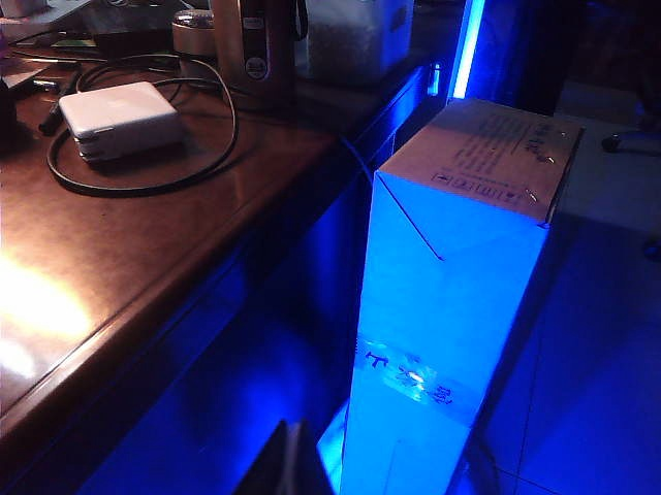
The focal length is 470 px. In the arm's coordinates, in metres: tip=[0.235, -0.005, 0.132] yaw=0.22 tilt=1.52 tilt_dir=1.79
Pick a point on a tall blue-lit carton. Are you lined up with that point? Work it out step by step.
Tall blue-lit carton: pixel (454, 268)
Where the gripper would land, going straight down: below the picture
Gap right in the picture ≈ 0.089 m
Gap up in the picture ≈ 0.204 m
Picture right, in the arm's axes = (cos(yaw), sin(yaw)) = (cos(0.22), sin(0.22)) = (0.976, 0.218)
Picture up, in the arm's axes = (-sin(yaw), cos(yaw)) = (-0.218, 0.976)
Move = gap right * picture right + gap up * picture up = 0.089 * (0.976, 0.218) + 0.204 * (-0.218, 0.976) = (0.042, 0.219) m
New position = tip + move = (0.235, -0.005) + (0.042, 0.219) = (0.277, 0.214) m
Distance to move = sqrt(0.042^2 + 0.219^2) = 0.223 m
Lined up (within 0.02 m)? 0.223 >= 0.02, so no
